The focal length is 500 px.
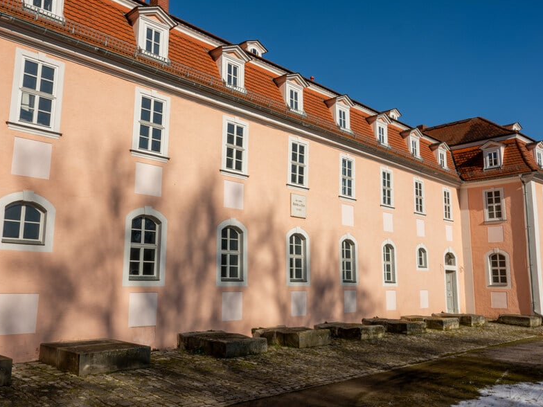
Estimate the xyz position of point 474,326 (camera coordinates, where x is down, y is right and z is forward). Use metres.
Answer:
(4.63, 7.65, 18.60)

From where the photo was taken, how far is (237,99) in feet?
44.4

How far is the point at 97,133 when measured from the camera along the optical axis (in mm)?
10875

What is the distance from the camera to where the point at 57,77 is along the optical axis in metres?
10.4

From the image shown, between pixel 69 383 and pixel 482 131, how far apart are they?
23379 mm

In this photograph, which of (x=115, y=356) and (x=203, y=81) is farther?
(x=203, y=81)

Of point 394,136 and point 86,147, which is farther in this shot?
point 394,136

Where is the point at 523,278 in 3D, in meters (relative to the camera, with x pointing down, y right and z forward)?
(3.18, 10.65, 20.86)

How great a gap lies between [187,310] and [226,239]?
215 cm

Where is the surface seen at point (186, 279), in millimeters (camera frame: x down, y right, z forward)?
(1801, -2012, 11930)

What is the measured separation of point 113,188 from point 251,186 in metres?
4.07

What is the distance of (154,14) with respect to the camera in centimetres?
1242

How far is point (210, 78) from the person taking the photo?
13316 millimetres

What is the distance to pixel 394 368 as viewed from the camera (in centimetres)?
972

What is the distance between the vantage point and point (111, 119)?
36.6ft

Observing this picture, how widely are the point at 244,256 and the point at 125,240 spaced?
3.43 m

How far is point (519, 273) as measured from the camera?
68.9 ft

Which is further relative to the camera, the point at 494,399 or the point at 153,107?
the point at 153,107

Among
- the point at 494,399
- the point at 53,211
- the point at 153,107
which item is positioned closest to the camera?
the point at 494,399

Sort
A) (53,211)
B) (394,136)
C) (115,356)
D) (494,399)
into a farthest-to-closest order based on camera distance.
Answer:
(394,136), (53,211), (115,356), (494,399)

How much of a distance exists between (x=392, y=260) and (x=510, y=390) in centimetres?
1115

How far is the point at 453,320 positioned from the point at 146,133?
484 inches

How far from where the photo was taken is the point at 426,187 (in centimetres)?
2098
